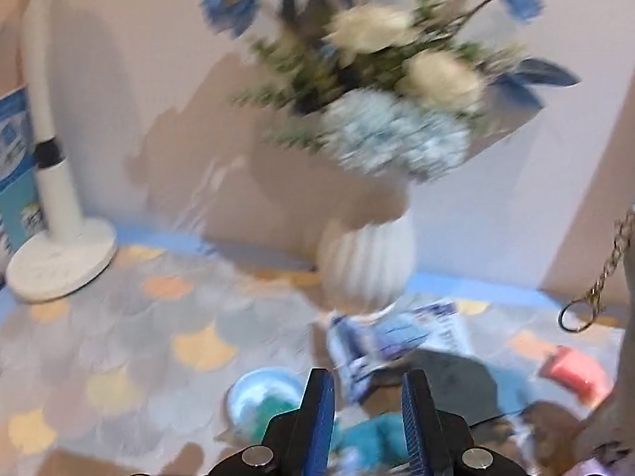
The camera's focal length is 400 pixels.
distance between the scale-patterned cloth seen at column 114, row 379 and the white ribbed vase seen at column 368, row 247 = 25 centimeters
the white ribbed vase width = 9 centimeters
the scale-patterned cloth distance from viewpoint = 29 centimeters
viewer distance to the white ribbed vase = 34 centimeters
